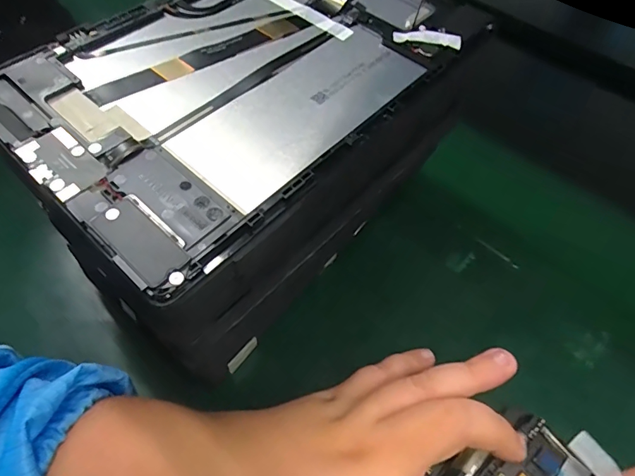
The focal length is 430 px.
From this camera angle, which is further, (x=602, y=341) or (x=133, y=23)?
(x=602, y=341)

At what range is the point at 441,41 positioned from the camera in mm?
226

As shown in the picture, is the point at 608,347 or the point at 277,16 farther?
the point at 608,347

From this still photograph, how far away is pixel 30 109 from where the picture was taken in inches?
6.75

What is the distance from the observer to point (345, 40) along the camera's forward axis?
0.226 m

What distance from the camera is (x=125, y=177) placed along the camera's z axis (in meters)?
0.157

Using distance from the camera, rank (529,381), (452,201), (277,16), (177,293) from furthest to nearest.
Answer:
(452,201)
(529,381)
(277,16)
(177,293)

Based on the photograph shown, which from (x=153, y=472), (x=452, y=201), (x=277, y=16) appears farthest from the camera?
(x=452, y=201)

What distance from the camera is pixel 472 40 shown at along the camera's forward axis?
0.756 feet

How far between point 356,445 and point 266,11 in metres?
0.222

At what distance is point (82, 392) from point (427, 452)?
0.511 ft

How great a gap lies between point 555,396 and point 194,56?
29.0 cm

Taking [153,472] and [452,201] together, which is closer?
[153,472]

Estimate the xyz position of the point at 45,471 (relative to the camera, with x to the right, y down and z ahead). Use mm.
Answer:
(-112, 96, 175)

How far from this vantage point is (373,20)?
0.235 m

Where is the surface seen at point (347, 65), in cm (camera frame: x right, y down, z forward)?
(1.4, -8.7, 21.4)

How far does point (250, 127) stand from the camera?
0.183 meters

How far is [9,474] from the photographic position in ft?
0.537

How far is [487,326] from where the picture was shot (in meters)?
0.301

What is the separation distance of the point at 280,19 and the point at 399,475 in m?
0.224

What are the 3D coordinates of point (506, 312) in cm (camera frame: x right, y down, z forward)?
(12.8, 5.0, 30.7)

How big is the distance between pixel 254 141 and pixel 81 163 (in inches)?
2.68
